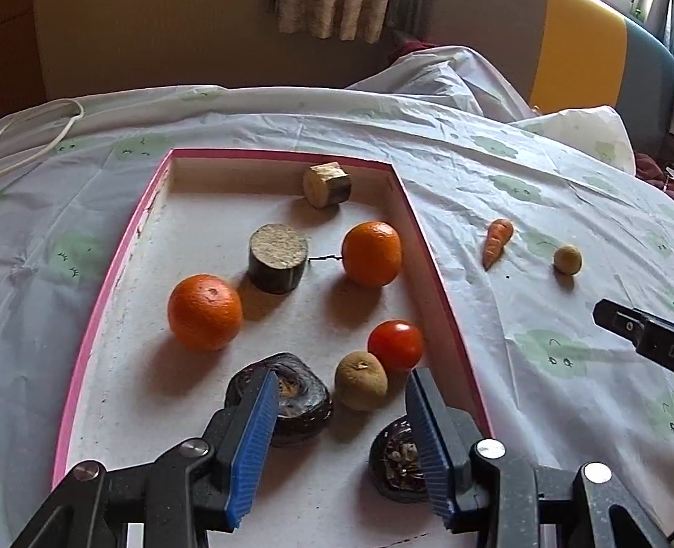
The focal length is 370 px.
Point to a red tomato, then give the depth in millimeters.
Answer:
(395, 344), 183 millimeters

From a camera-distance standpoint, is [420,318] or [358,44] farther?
[358,44]

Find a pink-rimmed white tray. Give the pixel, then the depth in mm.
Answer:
[422, 252], 236 mm

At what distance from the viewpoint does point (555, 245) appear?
30.9 centimetres

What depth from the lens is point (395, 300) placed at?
9.13 inches

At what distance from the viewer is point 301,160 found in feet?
0.954

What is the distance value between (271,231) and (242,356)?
0.075m

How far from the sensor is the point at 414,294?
23.7cm

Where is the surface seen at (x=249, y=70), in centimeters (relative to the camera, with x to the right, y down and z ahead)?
(-30.3, -70.2, 112.8)

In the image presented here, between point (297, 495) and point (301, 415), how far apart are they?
0.128 ft

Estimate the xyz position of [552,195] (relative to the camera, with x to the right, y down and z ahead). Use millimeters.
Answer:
(247, -91, 371)

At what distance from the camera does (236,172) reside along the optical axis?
285 mm

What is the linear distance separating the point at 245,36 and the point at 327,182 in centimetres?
109.9

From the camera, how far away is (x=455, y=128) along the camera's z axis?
0.440 metres

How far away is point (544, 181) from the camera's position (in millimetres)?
390

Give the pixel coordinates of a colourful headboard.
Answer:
(561, 23)

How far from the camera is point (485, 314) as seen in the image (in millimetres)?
237

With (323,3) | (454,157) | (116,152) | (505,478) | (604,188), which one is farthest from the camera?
(323,3)

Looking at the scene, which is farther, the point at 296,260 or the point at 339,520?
the point at 296,260

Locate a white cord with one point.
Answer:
[33, 133]

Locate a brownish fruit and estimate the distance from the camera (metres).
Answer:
(360, 379), 0.167 metres

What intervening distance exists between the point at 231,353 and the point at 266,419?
0.100 m
